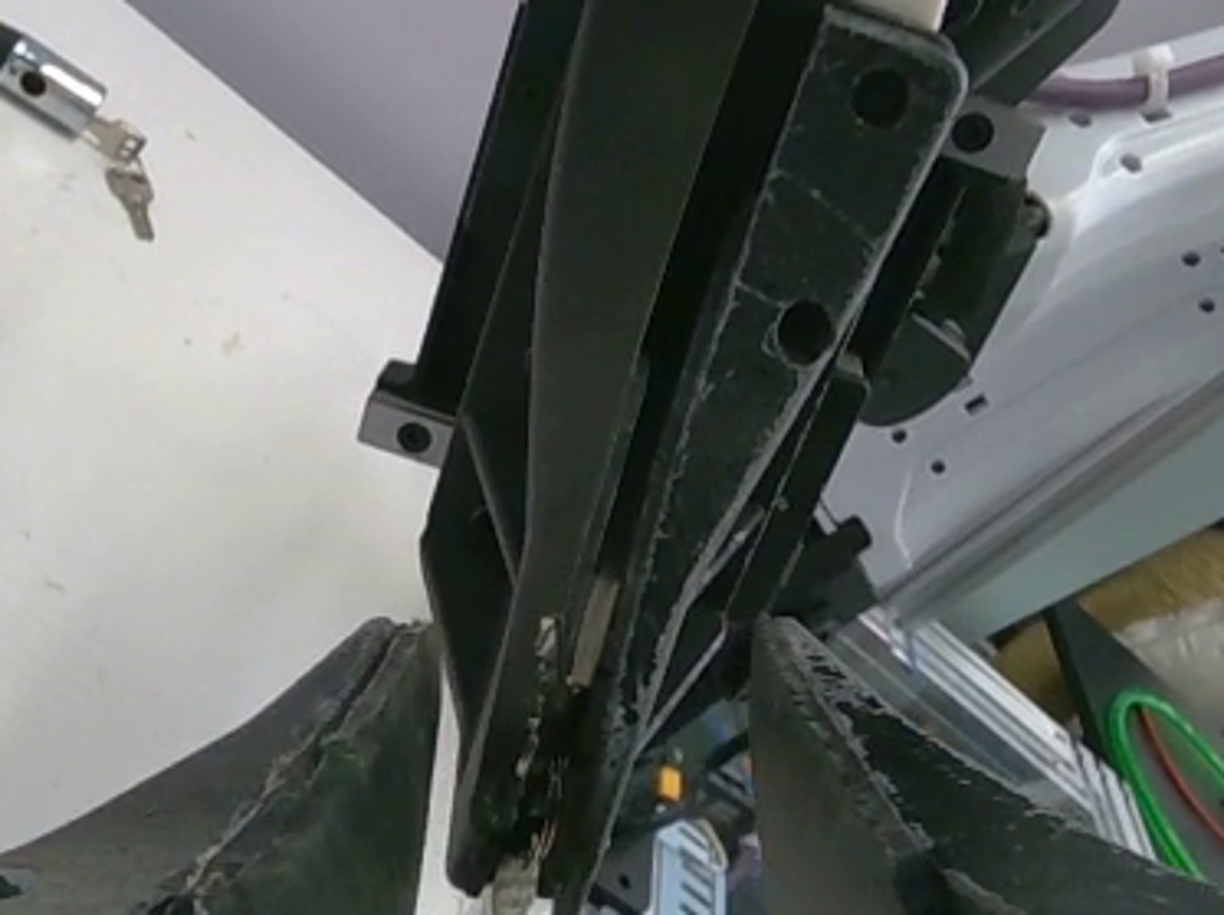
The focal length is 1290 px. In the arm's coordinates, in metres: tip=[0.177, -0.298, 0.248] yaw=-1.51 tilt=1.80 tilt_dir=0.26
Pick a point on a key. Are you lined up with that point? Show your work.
Key: pixel (510, 890)
Going straight down, the gripper lands at: (534, 697)
Offset right in the image ≈ 0.010 m
Offset up in the image ≈ -0.014 m
Image right, in the arm's axes = (cos(yaw), sin(yaw)) = (cos(-1.51), sin(-1.51)) = (0.061, -0.998)
Image up, in the arm's axes = (-sin(yaw), cos(yaw)) = (0.998, 0.061)
Move = offset right × image right + offset up × image up = 0.010 × (0.061, -0.998) + (-0.014) × (0.998, 0.061) = (-0.013, -0.011) m
Target = tip + move = (0.177, -0.298) + (-0.013, -0.011) = (0.164, -0.309) m
Distance to move = √((-0.013)² + (-0.011)²) = 0.017 m
Lined up (within 0.02 m)? 0.017 < 0.02, so yes
